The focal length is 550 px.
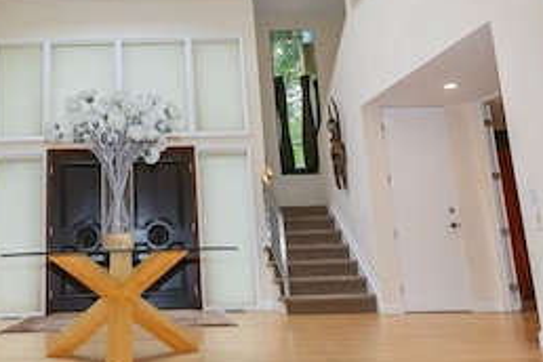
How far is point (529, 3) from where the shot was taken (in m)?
4.32

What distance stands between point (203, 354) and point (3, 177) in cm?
458

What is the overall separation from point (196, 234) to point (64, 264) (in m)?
3.98

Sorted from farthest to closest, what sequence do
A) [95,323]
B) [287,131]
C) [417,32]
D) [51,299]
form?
[287,131]
[51,299]
[417,32]
[95,323]

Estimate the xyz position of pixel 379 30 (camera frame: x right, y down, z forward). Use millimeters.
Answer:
(1103, -1698, 6497)

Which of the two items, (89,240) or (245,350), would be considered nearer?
(245,350)

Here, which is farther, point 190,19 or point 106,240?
point 190,19

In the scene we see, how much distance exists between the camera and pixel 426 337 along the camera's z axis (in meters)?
4.71

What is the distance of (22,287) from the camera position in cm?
672

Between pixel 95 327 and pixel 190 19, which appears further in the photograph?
pixel 190 19

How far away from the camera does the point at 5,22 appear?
7090 mm

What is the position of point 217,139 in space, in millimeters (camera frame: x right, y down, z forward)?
(-813, -584, 7700)

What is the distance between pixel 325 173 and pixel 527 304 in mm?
2904

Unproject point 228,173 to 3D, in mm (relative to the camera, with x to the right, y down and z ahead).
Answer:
(-673, -115, 7729)

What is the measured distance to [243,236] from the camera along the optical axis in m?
7.64

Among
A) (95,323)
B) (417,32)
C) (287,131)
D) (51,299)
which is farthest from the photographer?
(287,131)

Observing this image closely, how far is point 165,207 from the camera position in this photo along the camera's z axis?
7.47m

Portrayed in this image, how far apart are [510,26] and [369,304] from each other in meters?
3.40

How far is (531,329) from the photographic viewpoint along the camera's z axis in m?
5.40

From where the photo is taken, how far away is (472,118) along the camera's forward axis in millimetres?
7206

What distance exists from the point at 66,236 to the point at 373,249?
12.5 feet

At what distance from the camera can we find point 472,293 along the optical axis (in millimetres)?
7015

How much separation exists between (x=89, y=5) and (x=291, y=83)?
3841mm
